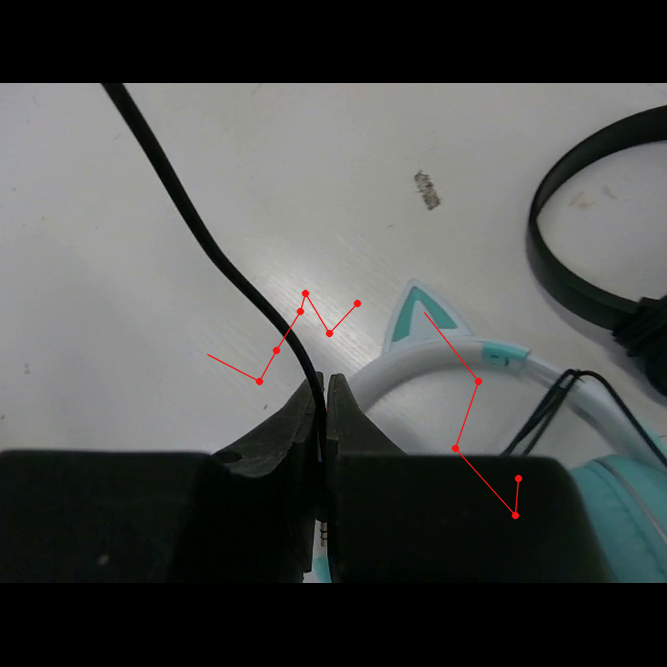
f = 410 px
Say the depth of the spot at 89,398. 303 millimeters
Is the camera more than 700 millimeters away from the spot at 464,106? Nope
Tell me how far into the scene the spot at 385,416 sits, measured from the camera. 252 millimeters
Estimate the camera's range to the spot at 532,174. 272 millimeters
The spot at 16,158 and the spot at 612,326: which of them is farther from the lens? The spot at 16,158
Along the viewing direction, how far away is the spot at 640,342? 201 millimeters
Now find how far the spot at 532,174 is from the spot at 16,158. 446 millimeters
